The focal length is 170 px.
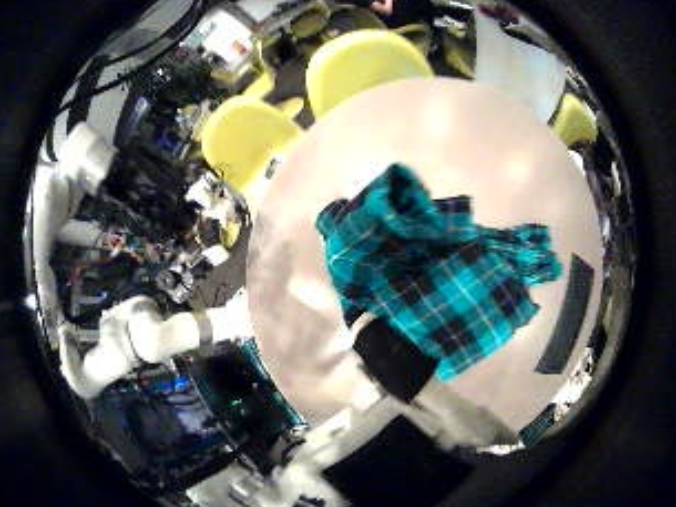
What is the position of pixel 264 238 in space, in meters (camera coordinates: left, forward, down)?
(0.165, 0.357, -0.034)

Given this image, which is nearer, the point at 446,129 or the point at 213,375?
the point at 446,129

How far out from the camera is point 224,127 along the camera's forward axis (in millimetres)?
530

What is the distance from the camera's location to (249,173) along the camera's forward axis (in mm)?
798

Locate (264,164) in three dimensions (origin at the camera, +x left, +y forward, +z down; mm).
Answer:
(407, 813, -496)

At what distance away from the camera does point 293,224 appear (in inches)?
12.95

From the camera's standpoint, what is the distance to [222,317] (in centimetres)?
37.7

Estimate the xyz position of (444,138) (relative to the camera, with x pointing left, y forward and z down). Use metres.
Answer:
(-0.191, 0.226, -0.200)

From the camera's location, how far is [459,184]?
0.716 ft

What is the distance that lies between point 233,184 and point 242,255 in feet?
2.971

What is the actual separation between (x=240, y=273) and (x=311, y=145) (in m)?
1.548

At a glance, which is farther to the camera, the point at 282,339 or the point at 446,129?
the point at 282,339

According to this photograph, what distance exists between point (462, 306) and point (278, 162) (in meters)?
0.913

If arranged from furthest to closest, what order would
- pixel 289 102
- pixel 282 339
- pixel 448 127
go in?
pixel 289 102 → pixel 282 339 → pixel 448 127

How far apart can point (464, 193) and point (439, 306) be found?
0.177 m

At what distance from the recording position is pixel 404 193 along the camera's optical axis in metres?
0.128

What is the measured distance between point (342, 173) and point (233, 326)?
47.5 centimetres

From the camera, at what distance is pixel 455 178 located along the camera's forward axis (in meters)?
0.221

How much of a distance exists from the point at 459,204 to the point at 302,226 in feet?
0.867

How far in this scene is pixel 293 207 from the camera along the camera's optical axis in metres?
0.333

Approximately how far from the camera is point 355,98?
0.292 m

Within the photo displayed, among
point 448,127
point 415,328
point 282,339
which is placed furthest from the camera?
point 282,339

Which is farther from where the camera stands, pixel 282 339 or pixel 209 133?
pixel 209 133
